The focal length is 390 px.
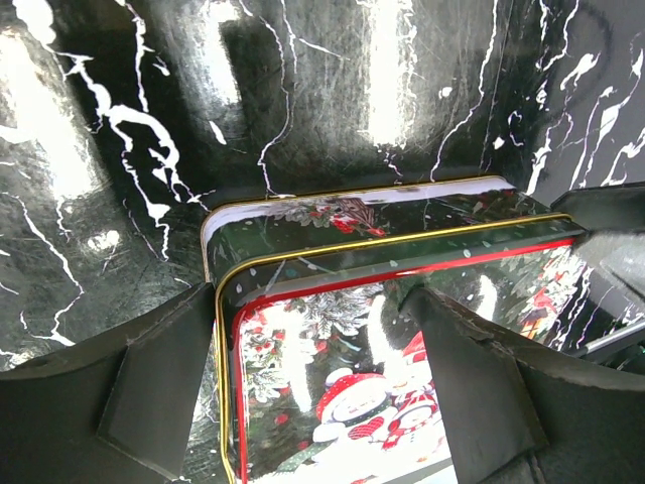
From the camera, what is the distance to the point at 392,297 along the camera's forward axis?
0.147 metres

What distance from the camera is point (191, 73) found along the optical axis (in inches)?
5.29

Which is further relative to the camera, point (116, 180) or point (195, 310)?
point (116, 180)

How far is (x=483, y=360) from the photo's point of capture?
0.303ft

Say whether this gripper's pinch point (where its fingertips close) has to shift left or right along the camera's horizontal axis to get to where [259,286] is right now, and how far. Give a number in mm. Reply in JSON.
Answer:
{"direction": "left", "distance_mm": 19}

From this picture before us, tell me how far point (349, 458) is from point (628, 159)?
10.07 inches

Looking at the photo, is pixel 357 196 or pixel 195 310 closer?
pixel 195 310

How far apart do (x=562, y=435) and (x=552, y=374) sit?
11 millimetres

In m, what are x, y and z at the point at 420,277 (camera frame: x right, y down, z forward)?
(0.036, 0.012, 0.147)

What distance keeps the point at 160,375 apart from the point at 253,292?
3.8 centimetres

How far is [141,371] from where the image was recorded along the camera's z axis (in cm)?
8.6

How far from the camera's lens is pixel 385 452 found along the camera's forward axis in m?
0.211

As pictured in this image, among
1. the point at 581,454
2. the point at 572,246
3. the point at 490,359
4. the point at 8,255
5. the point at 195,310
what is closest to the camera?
the point at 581,454

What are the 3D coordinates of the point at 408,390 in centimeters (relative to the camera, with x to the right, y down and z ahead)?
(4.0, 6.9, 18.6)

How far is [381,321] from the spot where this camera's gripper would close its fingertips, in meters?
0.026

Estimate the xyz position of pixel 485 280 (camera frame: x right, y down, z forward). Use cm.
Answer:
(6.8, 1.5, 16.4)

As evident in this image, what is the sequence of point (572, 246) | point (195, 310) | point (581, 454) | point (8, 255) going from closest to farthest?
point (581, 454)
point (195, 310)
point (8, 255)
point (572, 246)

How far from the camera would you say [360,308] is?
0.469 feet

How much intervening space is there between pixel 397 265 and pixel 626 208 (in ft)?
0.365

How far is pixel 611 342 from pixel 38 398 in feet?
1.700

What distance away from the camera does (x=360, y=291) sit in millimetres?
139

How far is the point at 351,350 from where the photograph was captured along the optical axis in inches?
6.05

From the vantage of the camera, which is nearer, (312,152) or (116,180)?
(116,180)

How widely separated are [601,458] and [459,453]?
5.6cm

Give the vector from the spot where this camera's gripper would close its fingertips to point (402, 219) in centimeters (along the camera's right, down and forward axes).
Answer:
(3.5, -3.0, 1.7)

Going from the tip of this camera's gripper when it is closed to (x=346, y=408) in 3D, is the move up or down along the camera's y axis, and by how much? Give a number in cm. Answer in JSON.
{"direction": "down", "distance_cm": 5.3}

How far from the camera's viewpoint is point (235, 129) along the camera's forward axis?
15.0cm
